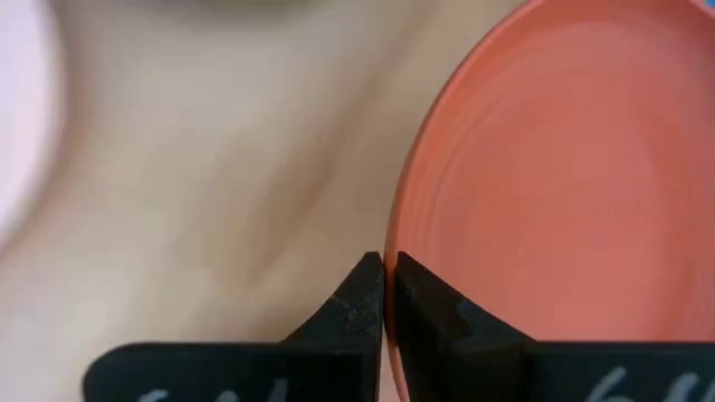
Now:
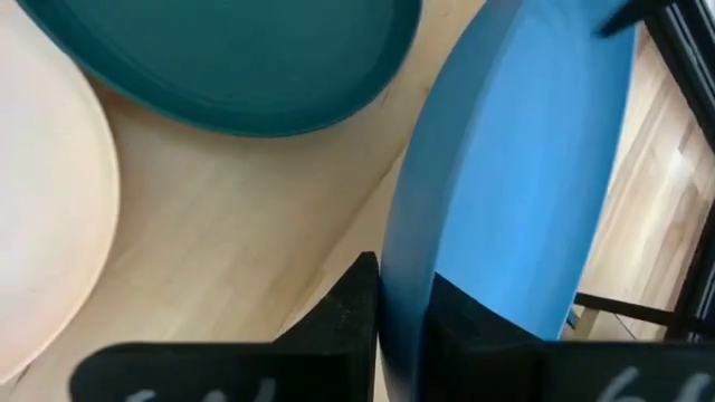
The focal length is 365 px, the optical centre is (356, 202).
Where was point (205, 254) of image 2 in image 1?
[167, 137]
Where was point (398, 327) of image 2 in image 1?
on the gripper
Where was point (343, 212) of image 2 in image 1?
[341, 83]
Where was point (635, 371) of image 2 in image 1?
on the gripper
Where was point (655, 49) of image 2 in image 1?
out of view
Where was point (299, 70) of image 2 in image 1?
out of view
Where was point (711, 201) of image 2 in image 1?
out of view
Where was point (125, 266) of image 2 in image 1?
[66, 153]
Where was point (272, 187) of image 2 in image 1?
[243, 49]
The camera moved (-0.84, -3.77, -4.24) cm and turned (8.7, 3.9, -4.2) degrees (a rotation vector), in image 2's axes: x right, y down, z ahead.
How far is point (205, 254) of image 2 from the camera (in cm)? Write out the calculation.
In image 1: (167, 137)
Lens distortion: small
Corrected for the turn = (167, 137) rotated by (-8.7, -3.9, 4.2) degrees = (142, 177)
Shift in y = 177 - 254 = -77 px
Pixels from centre = 177 - 202 = -25 px
Depth = (focal length · move down - pixels from centre · move ahead) / shift = (365 · (-3.77) - (-25) · (-4.24)) / (-77) = (-1376.05 - 106) / (-77) = -1482.05 / (-77) = 19.2 cm
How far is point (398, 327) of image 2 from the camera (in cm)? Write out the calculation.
In image 1: it moves with the camera, so can't triangulate
Depth by eye ≈ 7.9 cm
